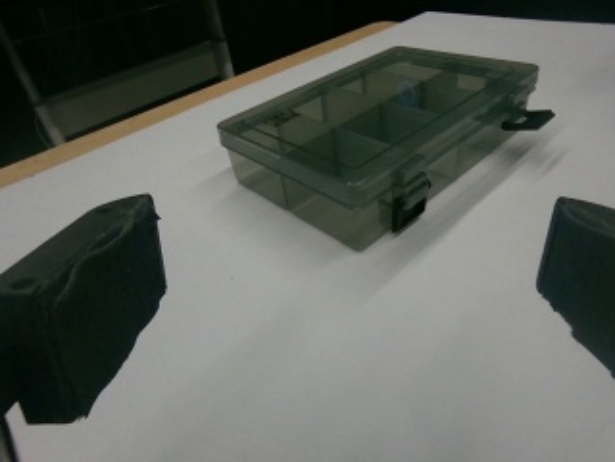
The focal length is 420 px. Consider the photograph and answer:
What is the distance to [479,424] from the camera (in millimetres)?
153

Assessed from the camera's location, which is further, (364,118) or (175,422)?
(364,118)

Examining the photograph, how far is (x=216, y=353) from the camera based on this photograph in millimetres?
196

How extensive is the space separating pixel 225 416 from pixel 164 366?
43mm

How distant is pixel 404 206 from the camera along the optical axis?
9.05 inches

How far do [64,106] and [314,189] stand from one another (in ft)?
5.45

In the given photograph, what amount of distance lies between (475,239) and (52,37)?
1803 millimetres

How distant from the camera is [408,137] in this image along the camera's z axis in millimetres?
242

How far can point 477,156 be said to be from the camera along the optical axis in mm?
290

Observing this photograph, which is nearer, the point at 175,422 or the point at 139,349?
the point at 175,422

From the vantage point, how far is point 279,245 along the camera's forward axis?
0.830 feet

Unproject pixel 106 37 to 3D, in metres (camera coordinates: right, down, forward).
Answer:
(-0.793, -0.765, 1.670)

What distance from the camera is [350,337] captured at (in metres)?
0.19

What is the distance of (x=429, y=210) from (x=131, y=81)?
1755 mm

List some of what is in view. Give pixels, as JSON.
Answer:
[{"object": "box", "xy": [383, 135]}]

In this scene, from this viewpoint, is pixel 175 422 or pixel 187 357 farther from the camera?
pixel 187 357

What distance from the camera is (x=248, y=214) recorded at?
0.28m

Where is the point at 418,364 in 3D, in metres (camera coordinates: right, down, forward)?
(0.047, 0.057, 0.176)
